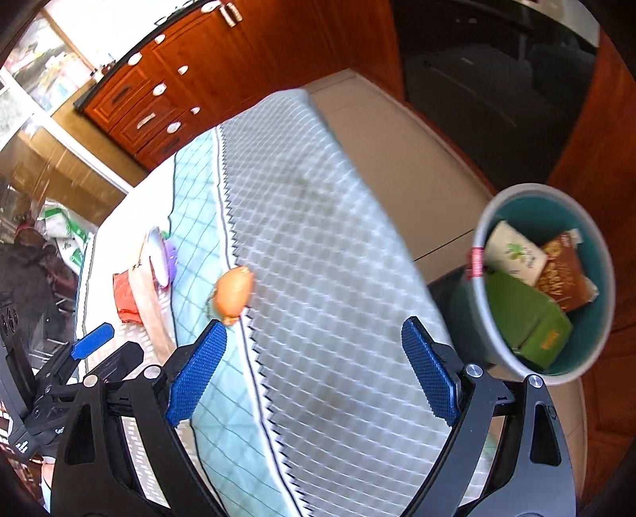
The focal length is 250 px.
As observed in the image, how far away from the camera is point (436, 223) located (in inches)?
26.42

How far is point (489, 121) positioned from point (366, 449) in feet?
2.202

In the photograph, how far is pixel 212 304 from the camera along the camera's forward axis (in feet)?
0.688

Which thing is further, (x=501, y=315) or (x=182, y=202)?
(x=182, y=202)

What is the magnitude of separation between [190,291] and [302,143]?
0.197 meters

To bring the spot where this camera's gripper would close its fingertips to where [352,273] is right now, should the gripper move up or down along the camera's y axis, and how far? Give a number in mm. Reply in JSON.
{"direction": "up", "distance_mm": 24}

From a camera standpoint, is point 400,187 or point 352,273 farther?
point 400,187

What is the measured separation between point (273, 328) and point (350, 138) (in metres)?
0.907

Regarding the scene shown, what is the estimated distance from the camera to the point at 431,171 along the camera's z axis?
0.736 m

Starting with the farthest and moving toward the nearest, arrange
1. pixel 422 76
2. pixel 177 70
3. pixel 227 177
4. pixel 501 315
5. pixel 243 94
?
1. pixel 243 94
2. pixel 177 70
3. pixel 422 76
4. pixel 227 177
5. pixel 501 315

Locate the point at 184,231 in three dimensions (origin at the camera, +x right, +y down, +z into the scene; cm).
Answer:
(-15.4, -3.0, 26.0)

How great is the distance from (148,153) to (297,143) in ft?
4.115

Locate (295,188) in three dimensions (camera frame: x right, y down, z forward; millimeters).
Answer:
(-18, -64, 225)

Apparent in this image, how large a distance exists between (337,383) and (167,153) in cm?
140.4

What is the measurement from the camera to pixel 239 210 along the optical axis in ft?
0.790

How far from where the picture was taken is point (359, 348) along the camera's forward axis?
0.158m

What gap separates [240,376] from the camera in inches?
6.94

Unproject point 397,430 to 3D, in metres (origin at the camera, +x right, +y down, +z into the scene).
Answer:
(0.055, 0.116, 0.126)

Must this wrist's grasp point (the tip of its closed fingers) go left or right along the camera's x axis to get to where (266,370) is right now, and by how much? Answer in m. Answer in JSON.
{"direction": "left", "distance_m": 0.038}

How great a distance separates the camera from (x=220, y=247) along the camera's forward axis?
0.231 meters

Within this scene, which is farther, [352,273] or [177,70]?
[177,70]

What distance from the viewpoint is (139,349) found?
0.132 meters

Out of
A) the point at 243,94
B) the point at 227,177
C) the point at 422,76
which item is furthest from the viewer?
the point at 243,94

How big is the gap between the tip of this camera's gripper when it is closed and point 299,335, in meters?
0.052

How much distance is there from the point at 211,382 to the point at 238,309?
0.074m

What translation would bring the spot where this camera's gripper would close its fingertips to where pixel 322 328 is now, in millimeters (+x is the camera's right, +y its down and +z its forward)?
(4, 16, 42)

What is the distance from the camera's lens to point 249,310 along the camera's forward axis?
19.7 cm
